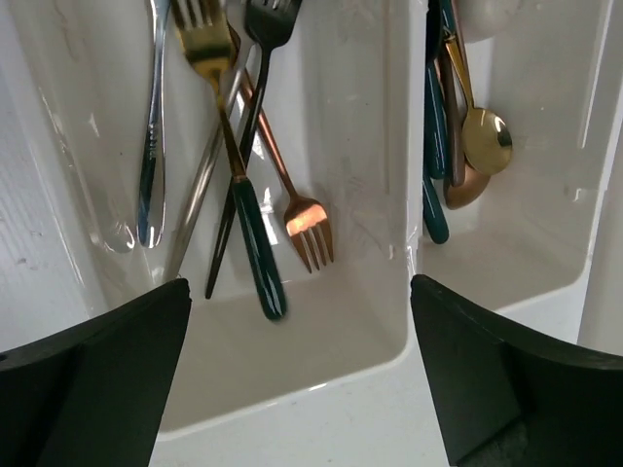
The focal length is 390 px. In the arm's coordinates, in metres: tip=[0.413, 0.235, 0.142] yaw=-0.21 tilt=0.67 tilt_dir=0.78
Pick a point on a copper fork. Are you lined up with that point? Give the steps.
Copper fork: pixel (306, 219)
Where the gripper would land if it went straight down: (248, 230)
Gap right in the image ≈ 0.040 m
Gap up in the image ≈ -0.002 m
Image right, in the arm's axes = (cos(yaw), sin(yaw)) = (cos(-0.21), sin(-0.21)) = (0.978, -0.208)
Image up, in the arm's axes = (-sin(yaw), cos(yaw)) = (0.208, 0.978)
Move = gap right × image right + gap up × image up = 0.040 × (0.978, -0.208) + (-0.002) × (0.208, 0.978) = (0.039, -0.010) m
New position = tip + move = (0.413, 0.235) + (0.039, -0.010) = (0.452, 0.225) m
Distance to move = √(0.039² + (-0.010)²) = 0.040 m
Lined up (within 0.02 m)? 0.040 ≥ 0.02, so no
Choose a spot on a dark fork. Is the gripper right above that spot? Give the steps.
Dark fork: pixel (269, 18)
Where the gripper would land if it went straight down: (248, 230)
Gap right in the image ≈ 0.021 m
Gap up in the image ≈ 0.110 m
Image right, in the arm's axes = (cos(yaw), sin(yaw)) = (cos(-0.21), sin(-0.21)) = (0.978, -0.208)
Image up, in the arm's axes = (-sin(yaw), cos(yaw)) = (0.208, 0.978)
Move = gap right × image right + gap up × image up = 0.021 × (0.978, -0.208) + 0.110 × (0.208, 0.978) = (0.043, 0.103) m
New position = tip + move = (0.413, 0.235) + (0.043, 0.103) = (0.456, 0.338) m
Distance to move = √(0.043² + 0.103²) = 0.112 m
Lined up (within 0.02 m)? 0.112 ≥ 0.02, so no
